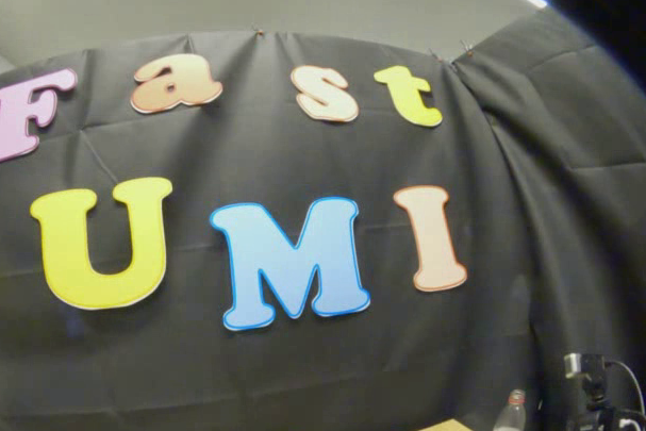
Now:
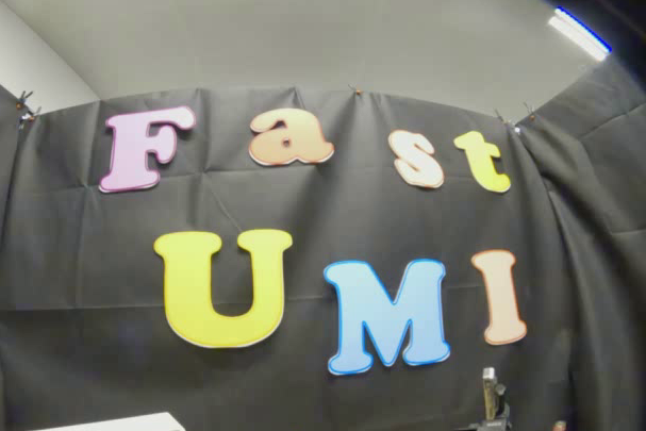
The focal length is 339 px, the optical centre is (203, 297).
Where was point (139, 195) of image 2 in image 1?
[20, 161]
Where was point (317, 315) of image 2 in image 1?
[207, 266]
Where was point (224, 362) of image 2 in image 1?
[114, 325]
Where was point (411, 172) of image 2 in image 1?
[316, 107]
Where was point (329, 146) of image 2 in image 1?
[217, 86]
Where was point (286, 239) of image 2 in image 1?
[166, 187]
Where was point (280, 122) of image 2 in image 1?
[166, 69]
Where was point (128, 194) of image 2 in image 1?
[9, 162]
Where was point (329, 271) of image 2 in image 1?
[216, 217]
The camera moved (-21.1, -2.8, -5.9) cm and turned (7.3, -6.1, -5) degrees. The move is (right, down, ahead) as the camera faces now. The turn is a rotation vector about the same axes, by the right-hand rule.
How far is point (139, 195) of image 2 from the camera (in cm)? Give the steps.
In image 1: (20, 161)
Lens distortion: too large to triangulate
Depth by eye ~ 96.9 cm
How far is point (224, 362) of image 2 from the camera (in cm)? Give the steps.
In image 1: (114, 325)
Lens distortion: too large to triangulate
Depth by eye ~ 87.0 cm
